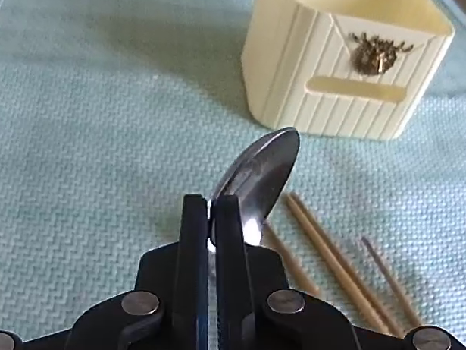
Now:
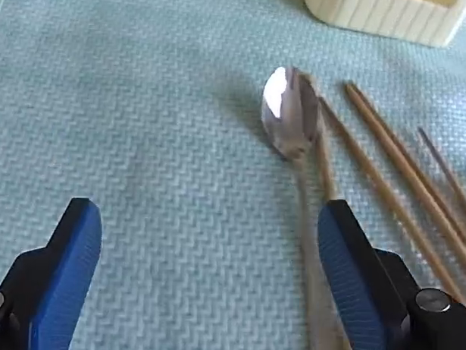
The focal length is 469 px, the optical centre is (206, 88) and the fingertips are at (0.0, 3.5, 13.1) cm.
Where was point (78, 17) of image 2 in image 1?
[18, 139]
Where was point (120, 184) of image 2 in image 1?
[59, 319]
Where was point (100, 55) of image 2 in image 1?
[39, 181]
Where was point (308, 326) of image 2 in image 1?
out of view
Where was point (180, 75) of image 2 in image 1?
[118, 201]
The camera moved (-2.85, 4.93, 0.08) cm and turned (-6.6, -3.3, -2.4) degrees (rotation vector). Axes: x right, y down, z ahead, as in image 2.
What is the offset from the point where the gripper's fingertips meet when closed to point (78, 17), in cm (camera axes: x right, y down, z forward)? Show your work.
Match in image 1: (18, 139)
Lens distortion: too large to triangulate
Depth ≈ 36.2 cm
Right of the camera ≈ -10.2 cm
Down from the camera ≈ -5.7 cm
Offset = (right, down, depth) − fingertips = (-10.2, -5.7, 36.2) − (0.0, 3.5, 13.1) = (-10.2, -9.2, 23.1) cm
Between the fingers? no
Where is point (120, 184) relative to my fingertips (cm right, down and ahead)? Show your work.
Match in image 1: (59, 319)
Lens distortion: too large to triangulate
Depth ≈ 26.4 cm
Right of the camera ≈ -5.0 cm
Down from the camera ≈ 5.5 cm
Offset = (right, down, depth) − fingertips = (-5.0, 5.5, 26.4) − (0.0, 3.5, 13.1) = (-5.0, 2.0, 13.3) cm
Between the fingers? no
